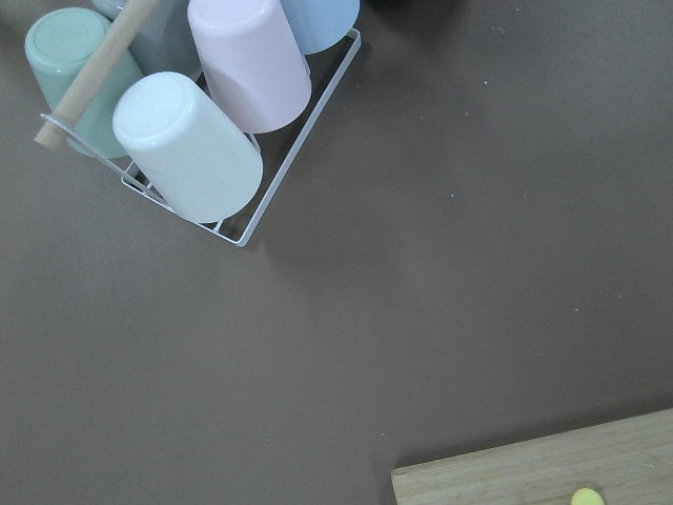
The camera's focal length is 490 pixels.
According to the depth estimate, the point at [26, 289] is 44.1 cm from the camera.
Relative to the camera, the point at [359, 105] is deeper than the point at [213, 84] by 11.8 cm.
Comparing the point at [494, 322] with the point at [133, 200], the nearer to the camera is the point at [494, 322].
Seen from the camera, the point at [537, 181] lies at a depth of 40.8 cm.
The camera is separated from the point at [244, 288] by 41.7 cm.
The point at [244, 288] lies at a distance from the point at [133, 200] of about 13.7 cm.
